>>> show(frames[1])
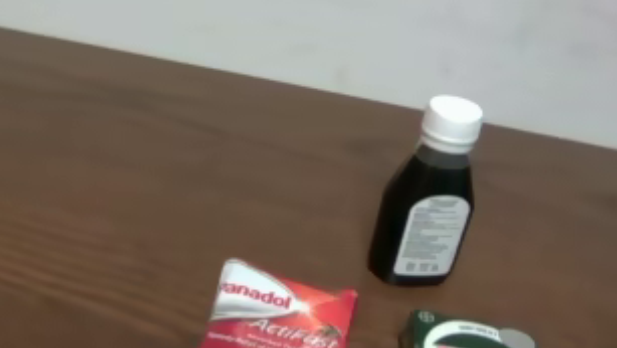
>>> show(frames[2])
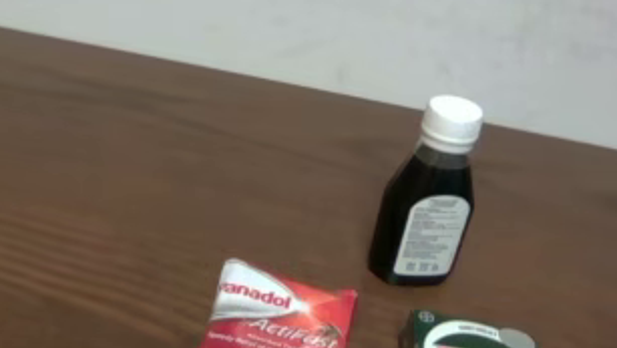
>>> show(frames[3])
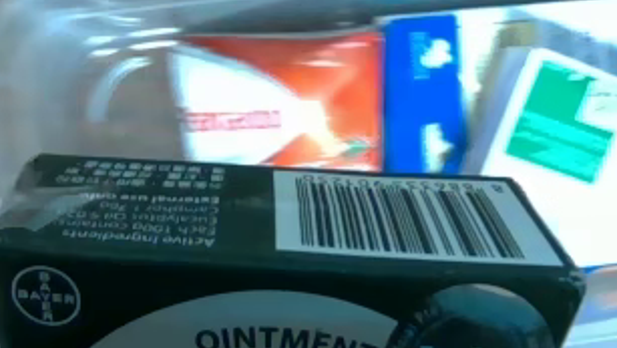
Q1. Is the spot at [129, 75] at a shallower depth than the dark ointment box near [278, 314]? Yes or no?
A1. no

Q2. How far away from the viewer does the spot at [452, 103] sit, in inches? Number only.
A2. 9.4

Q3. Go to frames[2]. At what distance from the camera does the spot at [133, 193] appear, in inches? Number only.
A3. 17.1

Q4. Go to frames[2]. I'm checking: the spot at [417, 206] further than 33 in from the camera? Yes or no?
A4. no

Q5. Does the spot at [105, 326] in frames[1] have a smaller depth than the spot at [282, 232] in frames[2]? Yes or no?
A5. yes

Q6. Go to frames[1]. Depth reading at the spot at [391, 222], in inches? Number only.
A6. 14.7

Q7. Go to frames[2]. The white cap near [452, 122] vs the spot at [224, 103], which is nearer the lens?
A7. white cap near [452, 122]

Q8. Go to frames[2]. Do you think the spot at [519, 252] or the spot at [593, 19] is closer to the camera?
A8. spot at [519, 252]

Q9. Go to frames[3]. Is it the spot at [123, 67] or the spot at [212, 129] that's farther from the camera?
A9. spot at [123, 67]

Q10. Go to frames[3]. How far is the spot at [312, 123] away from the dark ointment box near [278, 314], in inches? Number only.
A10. 6.0

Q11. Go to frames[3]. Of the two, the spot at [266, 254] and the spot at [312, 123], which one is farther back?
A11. spot at [312, 123]

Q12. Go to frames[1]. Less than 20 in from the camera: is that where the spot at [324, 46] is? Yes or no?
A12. no

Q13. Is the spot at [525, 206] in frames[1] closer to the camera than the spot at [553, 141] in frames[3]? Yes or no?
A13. no

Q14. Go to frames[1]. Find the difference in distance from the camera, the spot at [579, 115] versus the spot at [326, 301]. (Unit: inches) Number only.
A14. 11.1

